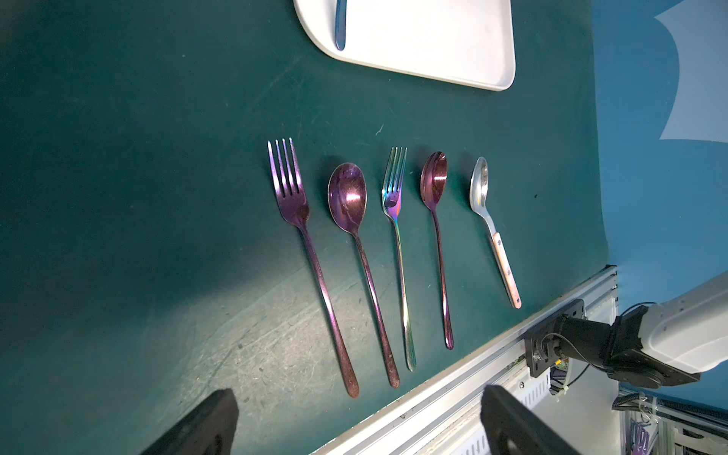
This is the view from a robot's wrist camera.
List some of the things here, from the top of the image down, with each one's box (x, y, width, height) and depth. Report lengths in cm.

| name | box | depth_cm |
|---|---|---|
| white plastic tray | [294, 0, 221, 91] | 30.7 |
| purple metal fork | [268, 138, 91, 260] | 20.0 |
| rainbow metal fork | [382, 147, 34, 224] | 25.1 |
| purple metal spoon | [420, 151, 34, 199] | 26.6 |
| purple metal spoon | [328, 163, 72, 225] | 21.0 |
| silver spoon white handle | [491, 232, 30, 77] | 34.6 |

